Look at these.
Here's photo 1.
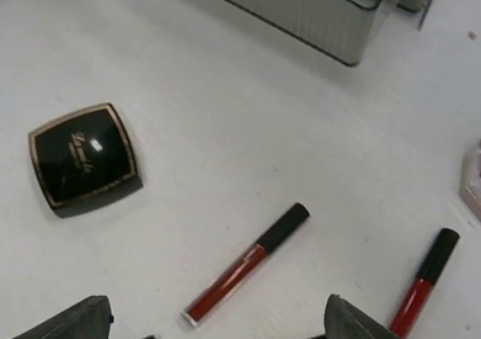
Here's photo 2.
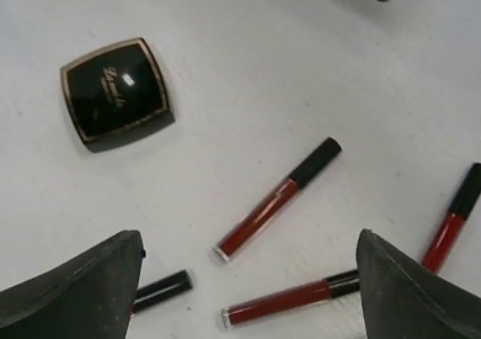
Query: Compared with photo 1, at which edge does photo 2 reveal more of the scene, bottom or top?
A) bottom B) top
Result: A
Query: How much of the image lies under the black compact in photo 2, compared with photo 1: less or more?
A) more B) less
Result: A
